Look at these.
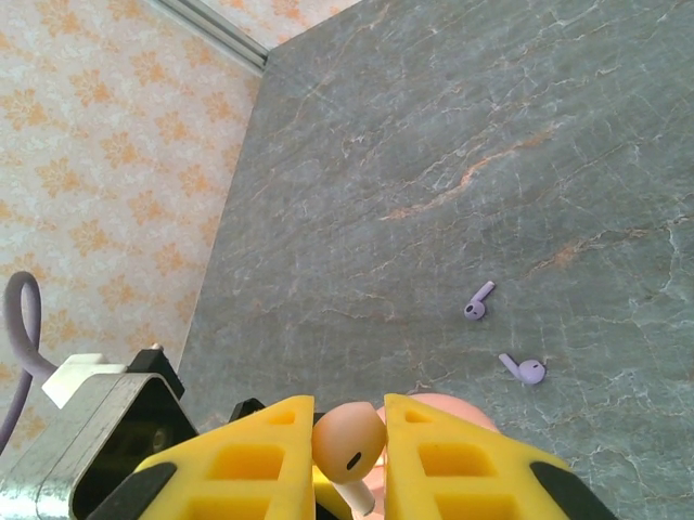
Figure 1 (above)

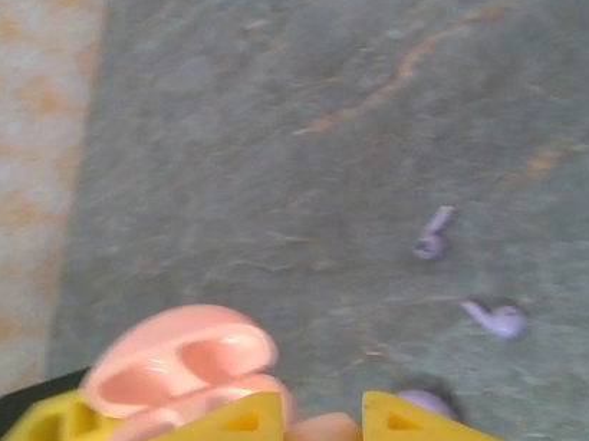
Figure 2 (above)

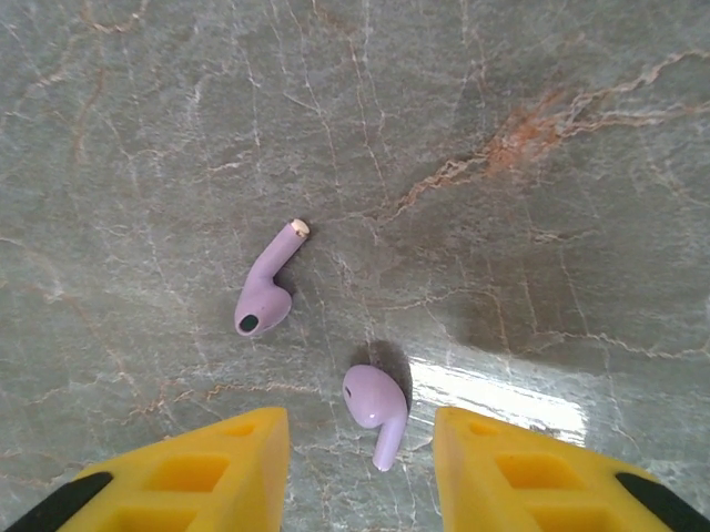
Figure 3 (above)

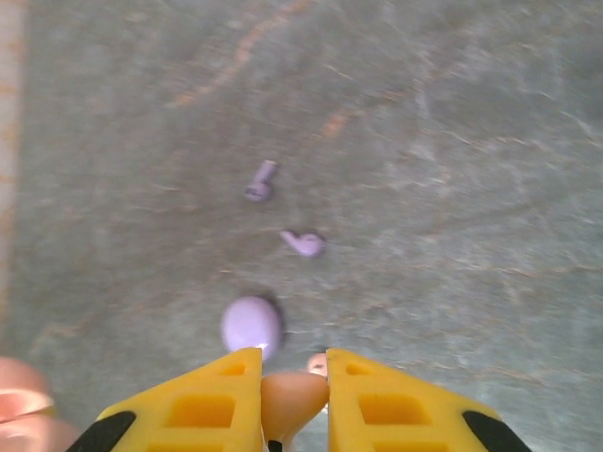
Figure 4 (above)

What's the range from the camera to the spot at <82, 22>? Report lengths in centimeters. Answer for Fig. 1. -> Estimated at 61.2 cm.
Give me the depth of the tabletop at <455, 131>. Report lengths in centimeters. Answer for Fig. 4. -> 22.8 cm, roughly.
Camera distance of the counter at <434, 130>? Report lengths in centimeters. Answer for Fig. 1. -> 41.4 cm, roughly.
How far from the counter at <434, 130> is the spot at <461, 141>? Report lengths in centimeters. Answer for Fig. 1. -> Approximately 3.8 cm.
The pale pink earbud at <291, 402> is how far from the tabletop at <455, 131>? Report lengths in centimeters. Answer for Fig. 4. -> Roughly 19.1 cm in a straight line.
